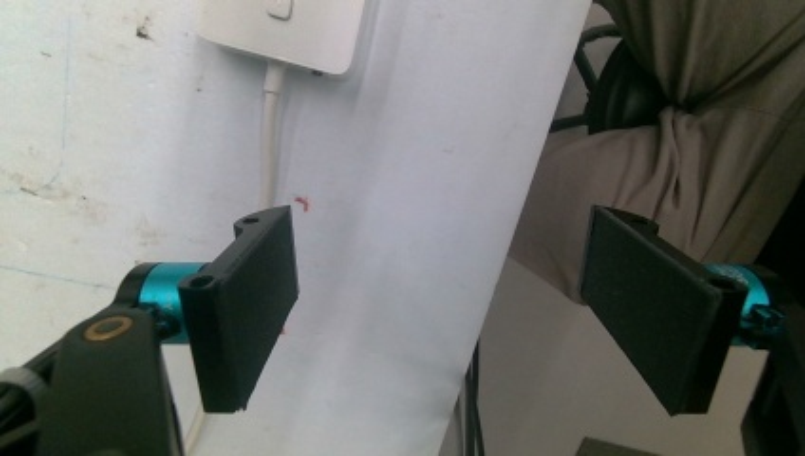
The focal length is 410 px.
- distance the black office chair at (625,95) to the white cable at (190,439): 23.0 in.
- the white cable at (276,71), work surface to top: 0.6 in.
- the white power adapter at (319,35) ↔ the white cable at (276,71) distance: 1.4 in.
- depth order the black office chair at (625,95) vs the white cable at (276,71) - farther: The black office chair.
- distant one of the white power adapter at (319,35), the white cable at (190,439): The white cable.
